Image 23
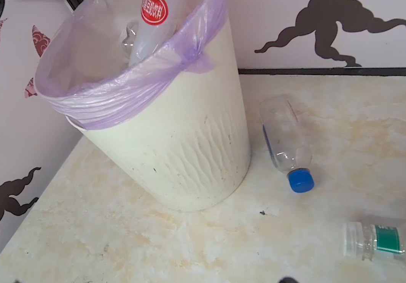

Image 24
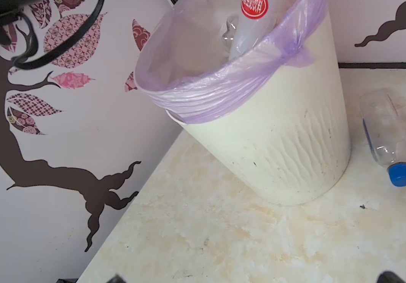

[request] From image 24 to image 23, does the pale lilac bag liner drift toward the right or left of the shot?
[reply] Left.
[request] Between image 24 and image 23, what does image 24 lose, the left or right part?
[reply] Right.
